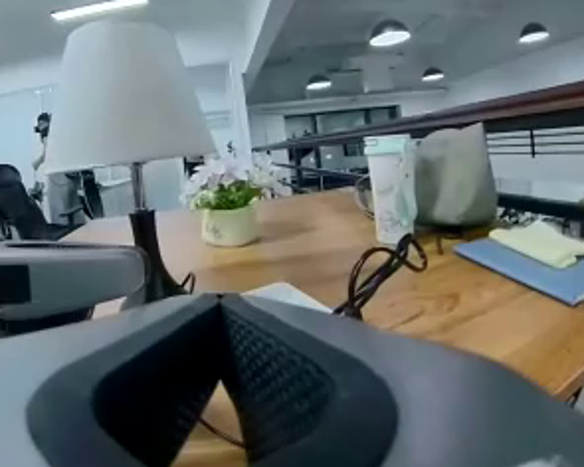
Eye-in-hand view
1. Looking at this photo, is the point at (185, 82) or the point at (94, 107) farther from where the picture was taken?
the point at (185, 82)
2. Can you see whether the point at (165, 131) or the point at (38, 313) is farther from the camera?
the point at (165, 131)
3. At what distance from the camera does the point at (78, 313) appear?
14 centimetres
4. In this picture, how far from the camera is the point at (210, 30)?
345 centimetres
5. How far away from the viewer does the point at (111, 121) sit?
23 centimetres
